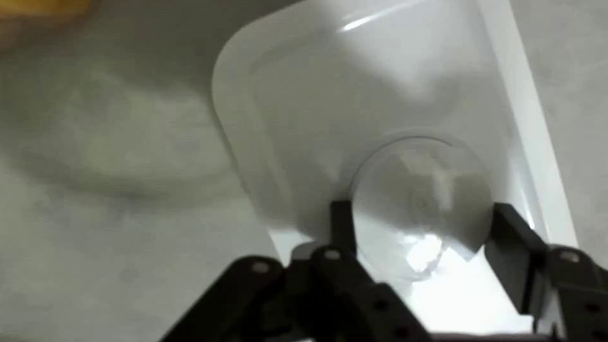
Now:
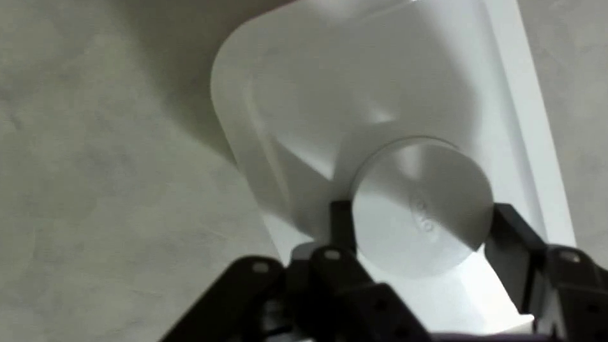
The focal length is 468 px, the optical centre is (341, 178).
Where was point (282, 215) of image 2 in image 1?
moved
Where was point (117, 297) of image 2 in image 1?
out of view
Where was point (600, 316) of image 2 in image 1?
on the gripper
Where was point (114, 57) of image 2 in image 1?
out of view
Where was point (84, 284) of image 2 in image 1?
out of view
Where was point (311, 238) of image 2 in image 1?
moved
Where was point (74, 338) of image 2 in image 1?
out of view
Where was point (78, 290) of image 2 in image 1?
out of view
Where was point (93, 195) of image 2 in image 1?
out of view
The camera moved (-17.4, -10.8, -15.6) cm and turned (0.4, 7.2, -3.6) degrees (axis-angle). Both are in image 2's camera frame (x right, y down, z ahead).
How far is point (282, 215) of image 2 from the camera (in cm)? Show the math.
In image 1: it moved, so can't triangulate
Estimated depth ≈ 16.3 cm
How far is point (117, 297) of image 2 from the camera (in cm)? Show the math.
In image 1: out of view, so can't triangulate
Estimated depth ≈ 34.5 cm
